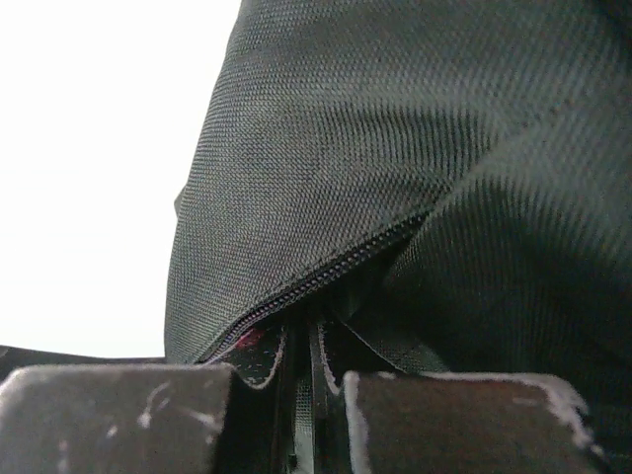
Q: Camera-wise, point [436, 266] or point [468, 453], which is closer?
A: point [468, 453]
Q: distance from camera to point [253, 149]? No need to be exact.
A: around 11 cm
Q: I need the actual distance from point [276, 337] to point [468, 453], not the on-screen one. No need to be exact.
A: around 7 cm
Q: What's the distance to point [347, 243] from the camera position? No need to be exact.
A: around 10 cm
